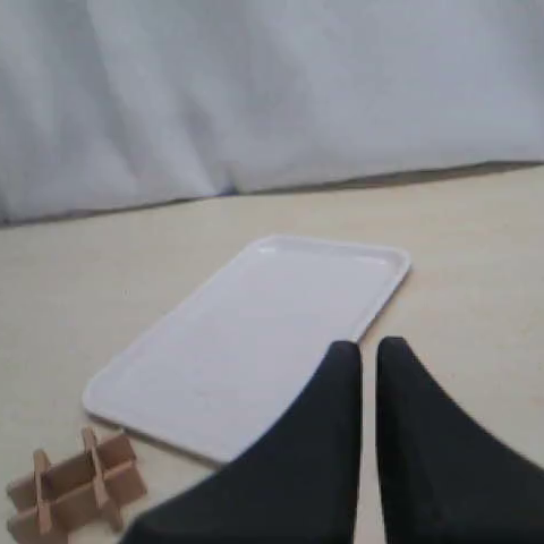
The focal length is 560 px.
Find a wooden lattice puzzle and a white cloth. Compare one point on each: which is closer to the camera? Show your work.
Wooden lattice puzzle: pixel (65, 495), depth: about 35.0 cm
White cloth: pixel (125, 102), depth: about 70.8 cm
Comparison: 35.0 < 70.8
Closer to the camera: wooden lattice puzzle
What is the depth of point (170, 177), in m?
0.753
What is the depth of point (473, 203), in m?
0.619
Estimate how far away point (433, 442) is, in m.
0.075
